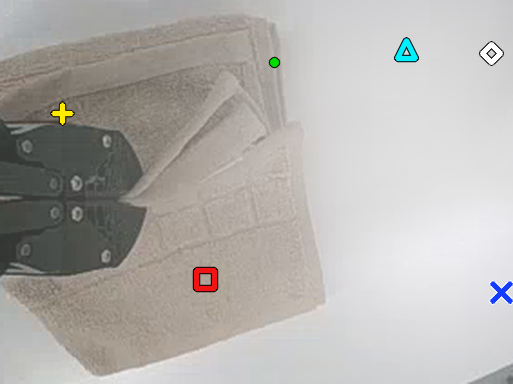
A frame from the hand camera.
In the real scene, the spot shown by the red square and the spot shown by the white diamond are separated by 0.280 m, point to point.
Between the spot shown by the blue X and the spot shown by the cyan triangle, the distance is 0.257 m.
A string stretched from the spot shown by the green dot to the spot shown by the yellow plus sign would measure 0.132 m.
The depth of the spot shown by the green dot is 0.256 m.
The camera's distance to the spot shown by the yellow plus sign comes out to 0.237 m.
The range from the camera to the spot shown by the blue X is 0.371 m.
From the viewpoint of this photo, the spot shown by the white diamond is 0.297 m away.
